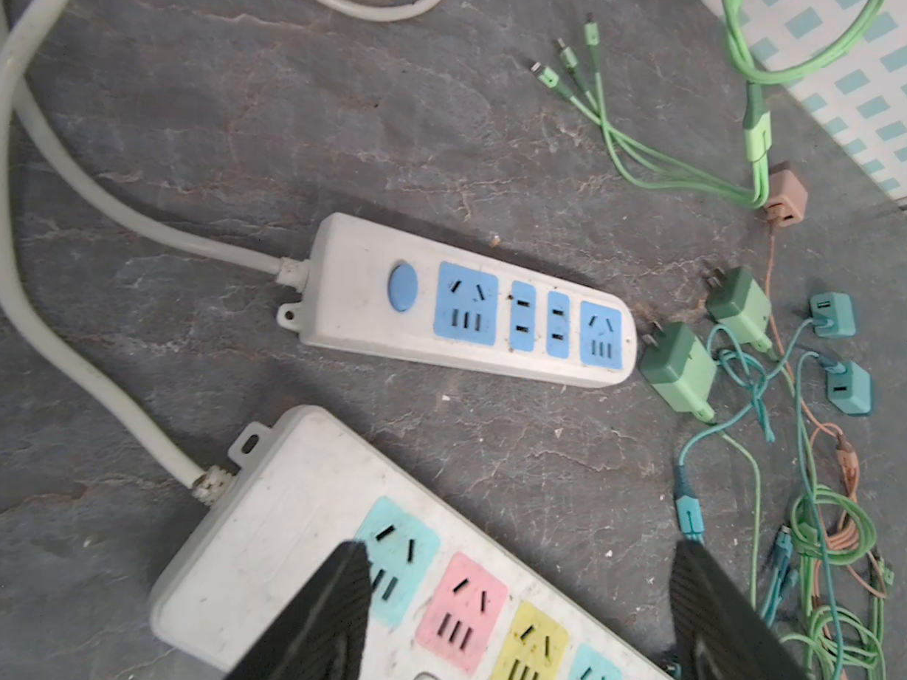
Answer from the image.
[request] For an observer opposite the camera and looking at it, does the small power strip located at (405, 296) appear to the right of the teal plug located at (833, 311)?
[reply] Yes
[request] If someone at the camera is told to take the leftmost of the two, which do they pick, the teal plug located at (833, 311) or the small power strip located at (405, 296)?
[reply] The small power strip
